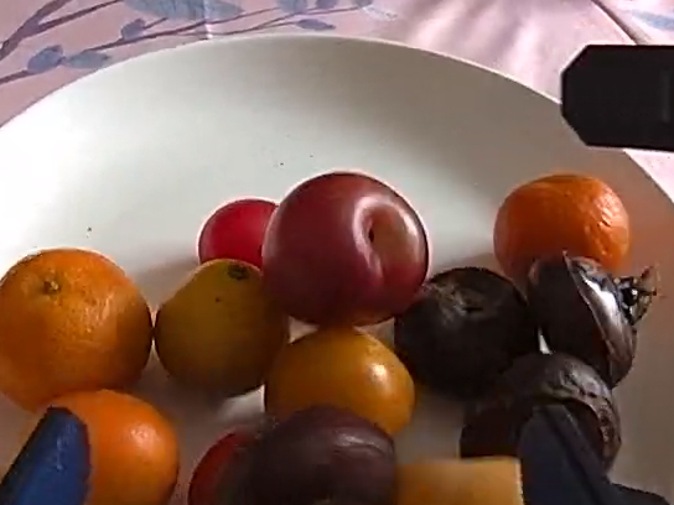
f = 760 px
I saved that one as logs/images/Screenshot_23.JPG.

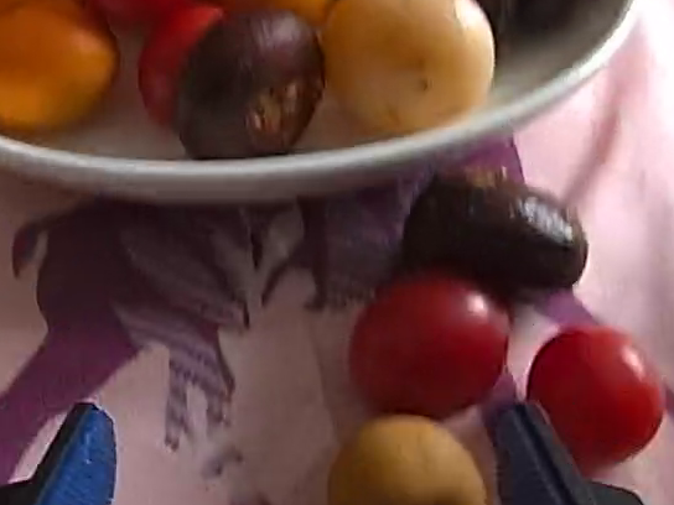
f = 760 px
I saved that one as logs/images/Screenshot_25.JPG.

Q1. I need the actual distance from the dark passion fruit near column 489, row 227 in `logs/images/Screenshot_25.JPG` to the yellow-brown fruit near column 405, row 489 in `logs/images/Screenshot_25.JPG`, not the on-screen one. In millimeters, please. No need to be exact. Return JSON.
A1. {"answer_mm": 55}

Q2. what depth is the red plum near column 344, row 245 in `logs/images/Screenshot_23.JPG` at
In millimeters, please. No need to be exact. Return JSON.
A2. {"answer_mm": 184}

